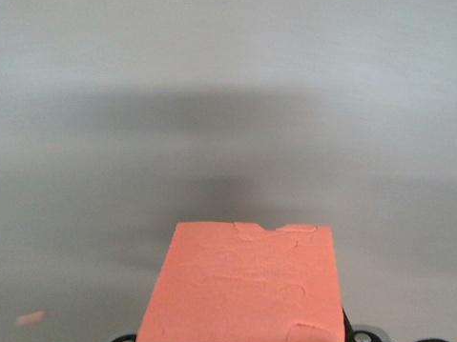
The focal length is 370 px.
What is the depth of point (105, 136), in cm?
29.6
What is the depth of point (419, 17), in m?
0.265
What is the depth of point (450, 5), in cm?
26.2
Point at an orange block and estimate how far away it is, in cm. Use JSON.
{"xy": [242, 322], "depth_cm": 10.6}
